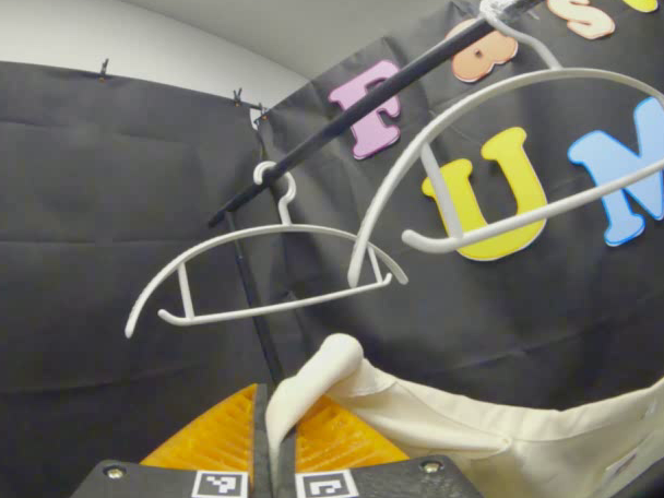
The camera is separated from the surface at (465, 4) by 86.4 centimeters.
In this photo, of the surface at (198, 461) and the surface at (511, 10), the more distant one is the surface at (511, 10).
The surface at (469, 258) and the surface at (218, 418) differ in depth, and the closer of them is the surface at (218, 418).
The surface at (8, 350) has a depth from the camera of 46.1 centimeters.
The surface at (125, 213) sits 81.5 centimeters from the camera.
